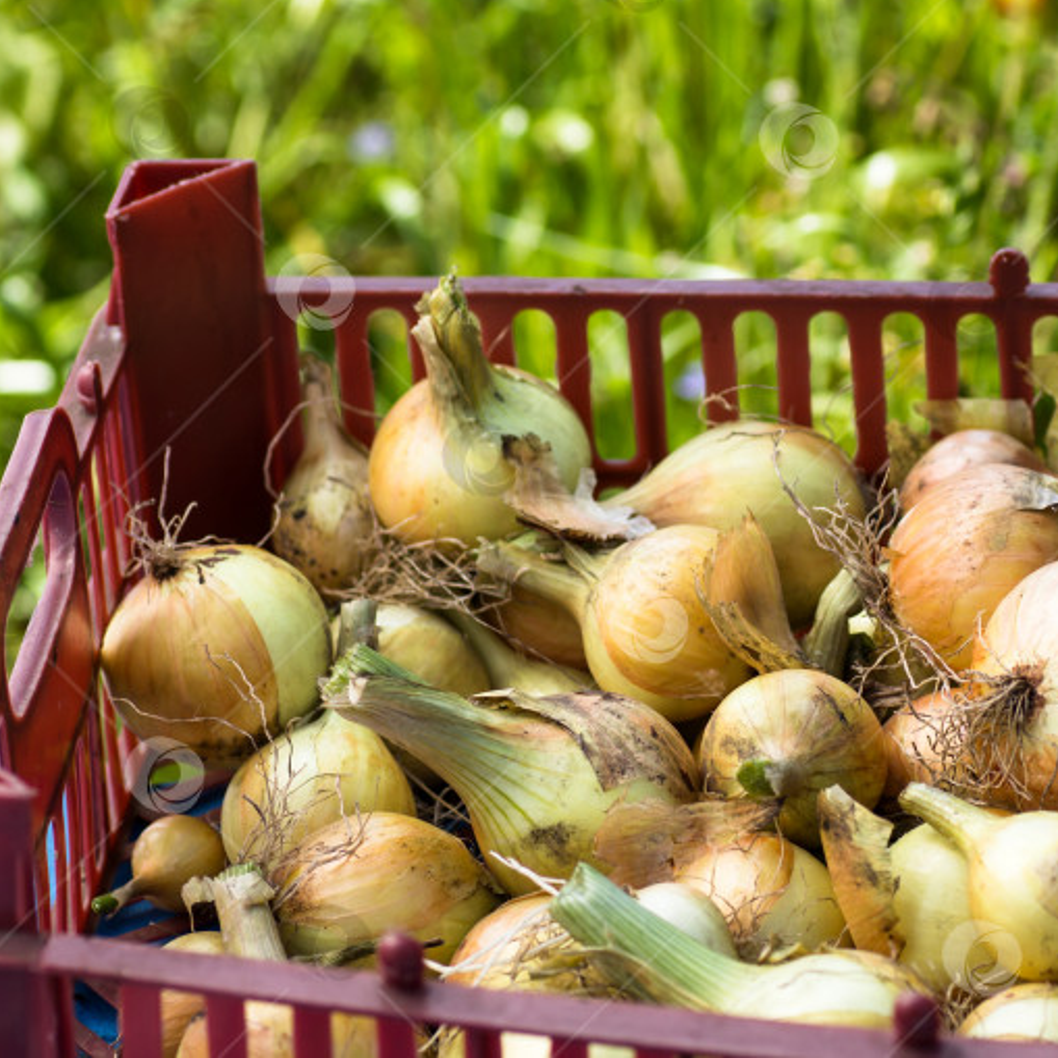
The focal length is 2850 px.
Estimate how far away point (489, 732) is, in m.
0.79
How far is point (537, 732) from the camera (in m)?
0.80
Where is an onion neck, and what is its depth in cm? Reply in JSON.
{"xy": [647, 944], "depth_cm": 70.3}
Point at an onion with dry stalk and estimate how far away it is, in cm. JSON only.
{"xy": [520, 757], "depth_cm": 79.4}
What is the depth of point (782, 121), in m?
1.39
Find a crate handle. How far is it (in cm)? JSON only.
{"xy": [7, 562], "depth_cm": 76.4}
